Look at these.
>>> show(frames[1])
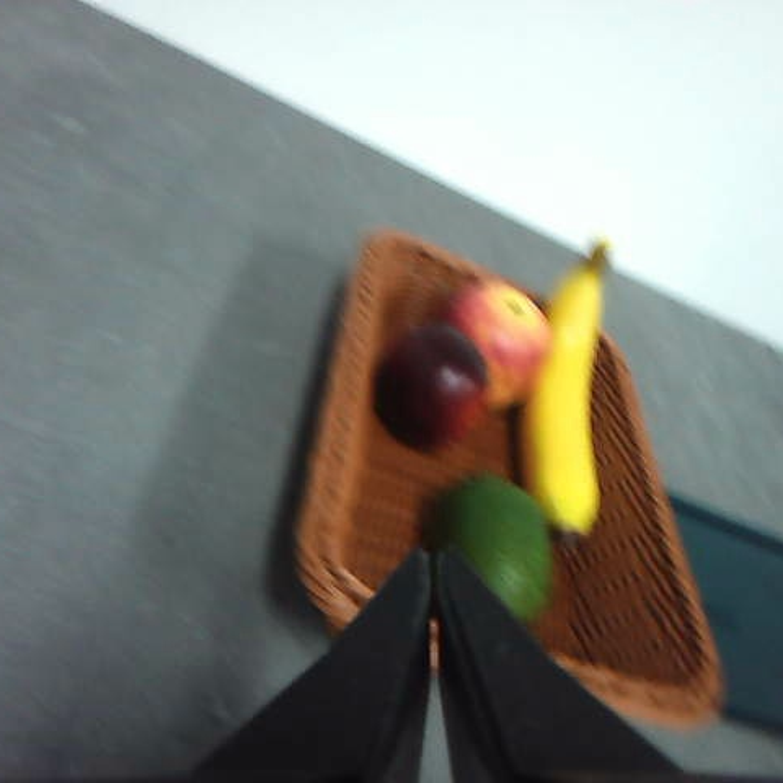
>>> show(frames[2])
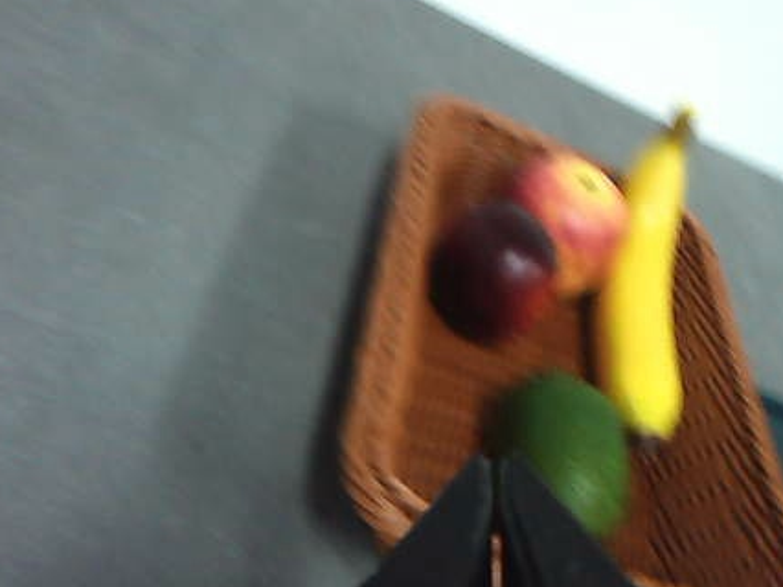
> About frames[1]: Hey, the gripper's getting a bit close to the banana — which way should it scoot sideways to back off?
left
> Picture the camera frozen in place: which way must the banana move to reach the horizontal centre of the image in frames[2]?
left
